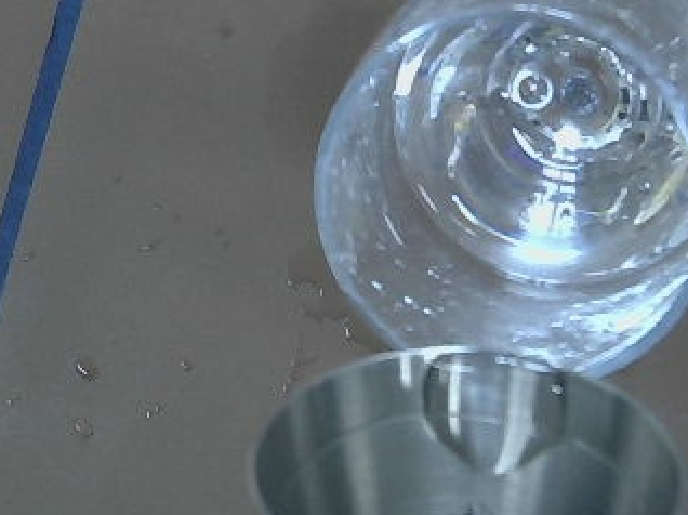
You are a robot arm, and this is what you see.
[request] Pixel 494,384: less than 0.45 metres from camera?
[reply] yes
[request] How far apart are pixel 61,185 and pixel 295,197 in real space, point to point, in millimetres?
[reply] That's roughly 104 millimetres.
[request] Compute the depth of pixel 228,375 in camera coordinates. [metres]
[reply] 0.425 metres from the camera.
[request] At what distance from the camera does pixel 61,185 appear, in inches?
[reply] About 16.5 inches.
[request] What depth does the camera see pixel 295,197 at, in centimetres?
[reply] About 38.7 centimetres from the camera.
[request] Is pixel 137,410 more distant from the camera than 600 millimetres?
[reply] no
